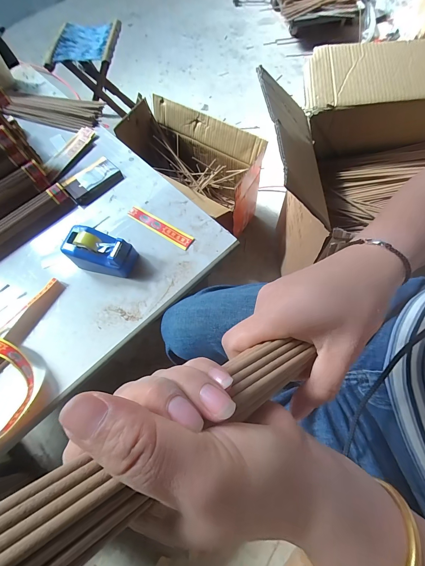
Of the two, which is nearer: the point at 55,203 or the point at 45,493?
the point at 45,493

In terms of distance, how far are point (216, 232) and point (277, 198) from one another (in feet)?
2.017

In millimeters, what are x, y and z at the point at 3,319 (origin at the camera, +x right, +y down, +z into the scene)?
(-329, 58, 407)

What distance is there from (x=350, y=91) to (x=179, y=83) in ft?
3.415

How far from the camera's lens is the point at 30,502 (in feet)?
0.266

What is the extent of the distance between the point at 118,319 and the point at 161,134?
69.4 cm

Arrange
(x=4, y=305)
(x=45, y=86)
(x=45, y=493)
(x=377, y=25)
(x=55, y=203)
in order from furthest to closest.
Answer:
(x=377, y=25) → (x=45, y=86) → (x=55, y=203) → (x=4, y=305) → (x=45, y=493)

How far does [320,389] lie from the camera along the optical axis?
158 millimetres

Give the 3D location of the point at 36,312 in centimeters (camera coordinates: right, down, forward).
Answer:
(-27.4, 4.6, 40.3)

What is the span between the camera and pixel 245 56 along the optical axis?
52.50 inches

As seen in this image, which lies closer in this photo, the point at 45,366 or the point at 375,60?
the point at 45,366

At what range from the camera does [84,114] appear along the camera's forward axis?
1.860 ft

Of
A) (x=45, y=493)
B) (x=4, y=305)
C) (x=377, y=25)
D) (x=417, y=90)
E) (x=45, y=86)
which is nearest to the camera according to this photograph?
(x=45, y=493)

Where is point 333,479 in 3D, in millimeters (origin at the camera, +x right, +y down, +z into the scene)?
(58, 93, 123)

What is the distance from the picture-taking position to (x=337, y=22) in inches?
50.61

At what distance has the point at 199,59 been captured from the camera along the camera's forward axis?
52.76 inches

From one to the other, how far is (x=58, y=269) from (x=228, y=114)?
1115 millimetres

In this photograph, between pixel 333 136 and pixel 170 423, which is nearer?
pixel 170 423

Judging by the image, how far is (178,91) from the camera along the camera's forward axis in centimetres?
124.4

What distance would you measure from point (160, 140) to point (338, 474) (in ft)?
3.018

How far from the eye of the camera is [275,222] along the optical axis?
3.139ft

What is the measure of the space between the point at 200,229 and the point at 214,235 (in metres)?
0.027

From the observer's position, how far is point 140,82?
131.6 cm
